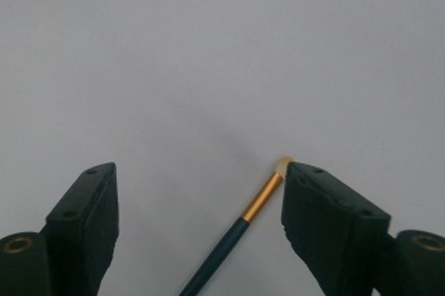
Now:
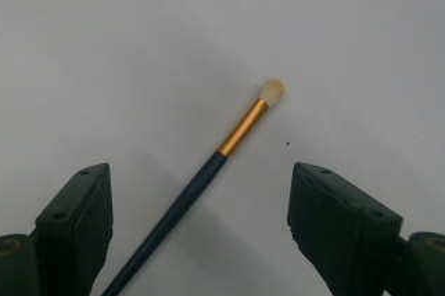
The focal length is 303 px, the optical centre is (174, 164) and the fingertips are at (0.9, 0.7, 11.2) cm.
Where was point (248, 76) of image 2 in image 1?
[264, 153]
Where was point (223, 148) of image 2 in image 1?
[246, 215]
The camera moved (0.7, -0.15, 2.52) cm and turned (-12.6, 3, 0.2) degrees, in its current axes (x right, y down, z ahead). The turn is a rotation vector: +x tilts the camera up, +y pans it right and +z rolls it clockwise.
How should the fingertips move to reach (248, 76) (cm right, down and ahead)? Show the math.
Match in image 1: (264, 153)
Lens distortion: small
With the camera's turn undone = (264, 153) rotated by (12.6, -3, -0.2) degrees = (249, 85)
Shift in y = 85 - 76 = 9 px, too small to triangulate
Depth by eye: about 15.7 cm
Right of the camera = (x - centre x) * depth / focal length = (248 - 174) * 15.7 / 303 = 3.8 cm
Down from the camera = (y - centre y) * depth / focal length = (76 - 164) * 15.7 / 303 = -4.6 cm
Offset = (right, down, depth) - fingertips = (3.8, -4.6, 15.7) - (0.9, 0.7, 11.2) = (2.9, -5.3, 4.5) cm
If I closed now, would that point be between the fingertips? no
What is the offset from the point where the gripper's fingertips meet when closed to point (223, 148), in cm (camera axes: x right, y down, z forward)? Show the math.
Match in image 1: (246, 215)
Lens distortion: small
With the camera's turn undone = (246, 215) rotated by (12.6, -3, -0.2) degrees = (229, 147)
Shift in x = 229 - 223 = 6 px, too small to triangulate
Depth by eye: about 14.8 cm
Right of the camera = (x - centre x) * depth / focal length = (223 - 174) * 14.8 / 303 = 2.4 cm
Down from the camera = (y - centre y) * depth / focal length = (148 - 164) * 14.8 / 303 = -0.8 cm
Offset = (right, down, depth) - fingertips = (2.4, -0.8, 14.8) - (0.9, 0.7, 11.2) = (1.5, -1.5, 3.6) cm
If I closed now, would that point be between the fingertips? no
